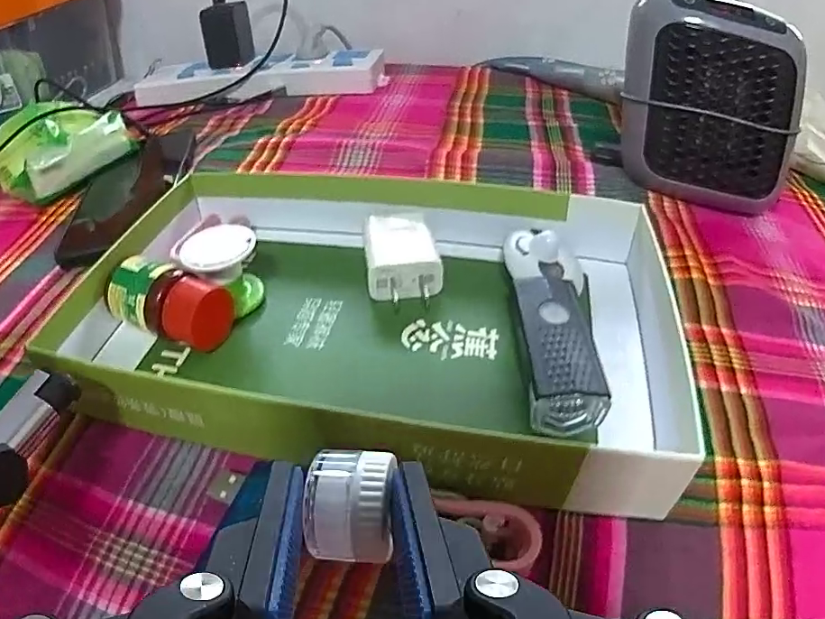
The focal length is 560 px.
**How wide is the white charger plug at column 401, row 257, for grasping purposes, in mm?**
31 mm.

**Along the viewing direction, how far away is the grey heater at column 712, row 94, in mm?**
242 mm.

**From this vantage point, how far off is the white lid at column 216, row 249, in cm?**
23.1 cm.

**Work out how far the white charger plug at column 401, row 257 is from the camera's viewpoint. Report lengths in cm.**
23.4 cm.

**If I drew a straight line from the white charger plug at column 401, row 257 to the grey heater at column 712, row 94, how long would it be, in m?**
0.214 m.

